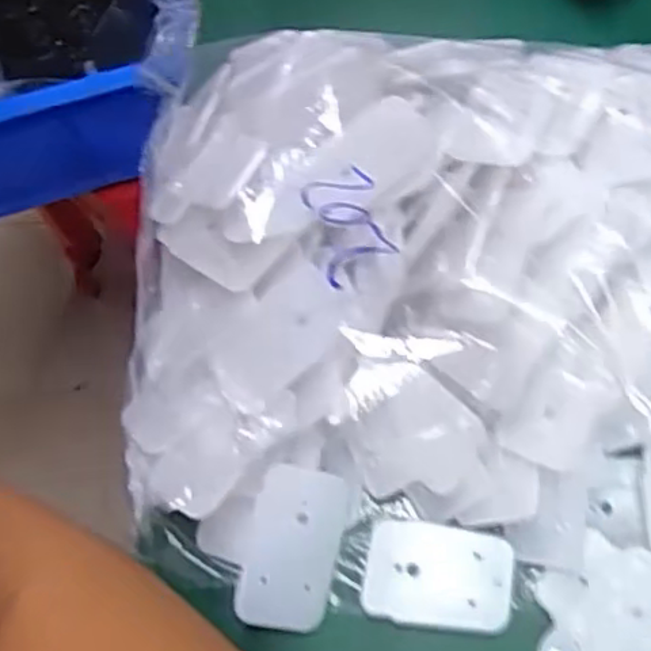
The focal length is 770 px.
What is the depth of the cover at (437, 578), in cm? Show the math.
Edge pixels: (362, 576), (514, 575)
Real span ~ 7.0 cm
Span in pixels = sqrt((514 - 362)**2 + (576 - 575)**2) = 152 px
Depth = focal length * real span / span in pixels = 770 * 7.0 / 152 = 35.5 cm
